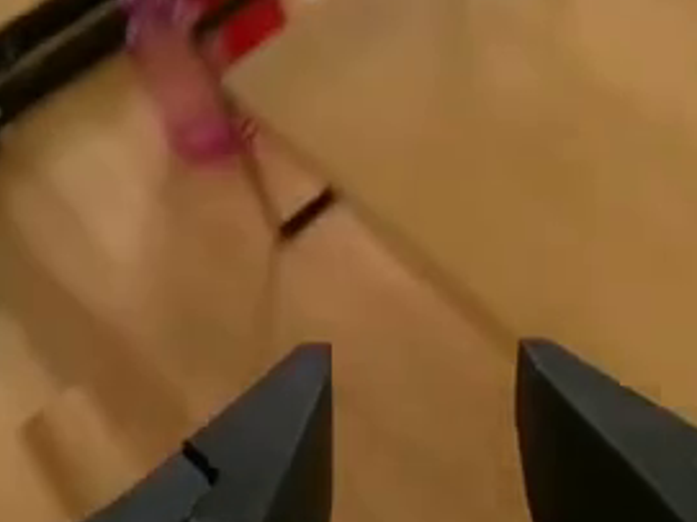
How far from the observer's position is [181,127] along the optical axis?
539 mm

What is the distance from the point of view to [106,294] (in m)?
0.522

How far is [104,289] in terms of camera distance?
52.4cm

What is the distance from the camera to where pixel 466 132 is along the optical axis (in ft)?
1.170

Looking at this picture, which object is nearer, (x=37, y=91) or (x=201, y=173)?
(x=201, y=173)

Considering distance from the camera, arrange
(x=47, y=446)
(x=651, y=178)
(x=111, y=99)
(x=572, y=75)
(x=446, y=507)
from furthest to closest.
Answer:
(x=111, y=99)
(x=47, y=446)
(x=446, y=507)
(x=572, y=75)
(x=651, y=178)

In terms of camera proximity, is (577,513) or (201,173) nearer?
(577,513)

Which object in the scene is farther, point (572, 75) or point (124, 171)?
point (124, 171)

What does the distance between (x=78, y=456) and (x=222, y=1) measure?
0.947ft

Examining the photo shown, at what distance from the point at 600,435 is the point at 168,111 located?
1.602 feet

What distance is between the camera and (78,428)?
0.479m

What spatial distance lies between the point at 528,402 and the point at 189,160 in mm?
490

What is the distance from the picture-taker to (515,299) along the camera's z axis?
12.36 inches

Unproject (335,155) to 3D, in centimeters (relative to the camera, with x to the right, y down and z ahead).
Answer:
(-0.5, -4.6, 36.2)

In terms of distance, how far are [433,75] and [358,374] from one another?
176 millimetres

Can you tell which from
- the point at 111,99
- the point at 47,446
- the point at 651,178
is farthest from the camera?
the point at 111,99

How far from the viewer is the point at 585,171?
338 millimetres

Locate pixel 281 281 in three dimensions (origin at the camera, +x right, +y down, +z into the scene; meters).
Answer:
(-0.040, 0.012, 0.506)

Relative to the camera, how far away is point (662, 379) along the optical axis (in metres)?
0.290

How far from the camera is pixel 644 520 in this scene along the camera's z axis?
6.9 cm

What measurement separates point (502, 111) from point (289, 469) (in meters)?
0.309

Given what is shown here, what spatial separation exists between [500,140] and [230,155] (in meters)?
0.254

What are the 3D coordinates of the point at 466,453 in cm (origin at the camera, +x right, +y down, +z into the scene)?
(6.1, 10.0, 43.6)
